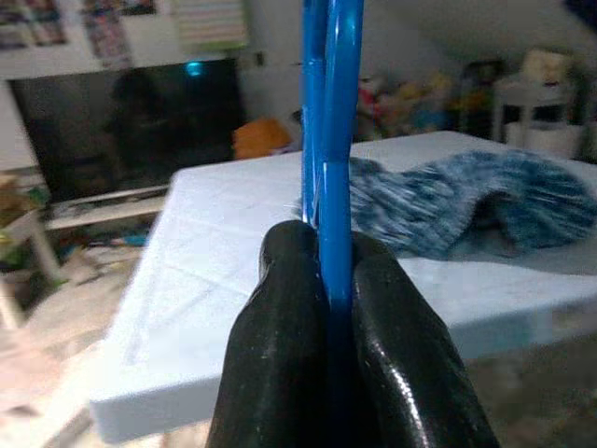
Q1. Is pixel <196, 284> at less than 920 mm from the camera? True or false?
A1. True.

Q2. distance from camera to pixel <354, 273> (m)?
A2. 0.072 m.

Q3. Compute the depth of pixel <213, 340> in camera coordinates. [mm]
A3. 311 mm.

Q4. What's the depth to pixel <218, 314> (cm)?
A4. 34.6 cm.

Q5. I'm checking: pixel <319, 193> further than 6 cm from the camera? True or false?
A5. True.

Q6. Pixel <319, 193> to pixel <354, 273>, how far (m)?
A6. 0.018 m.

